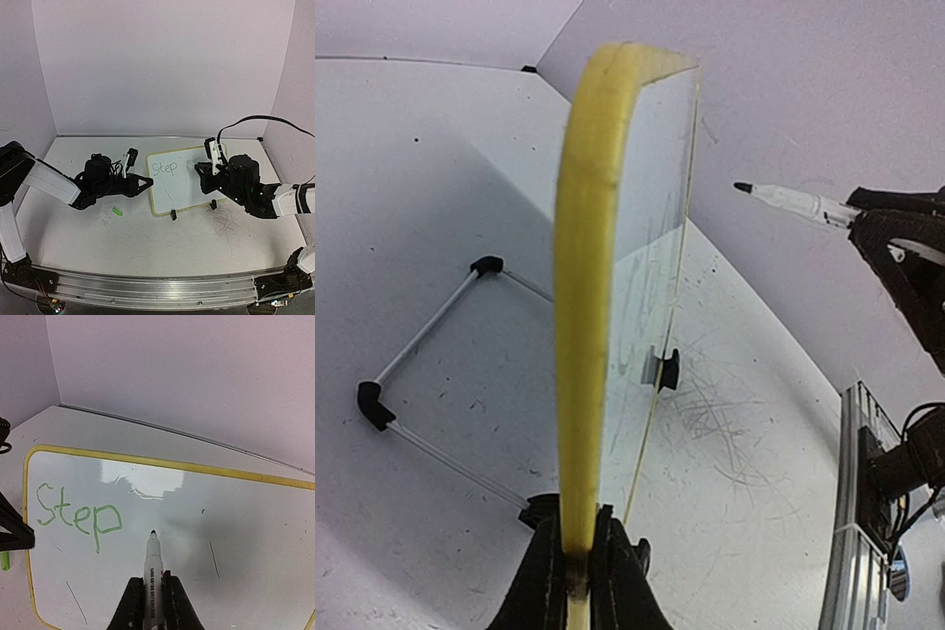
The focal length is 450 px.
The remaining forward travel before the fingers are even with the marker at pixel (794,202) is ten centimetres.
The end effector points straight at the marker at pixel (794,202) after shifting eight centimetres to the right and six centimetres up.
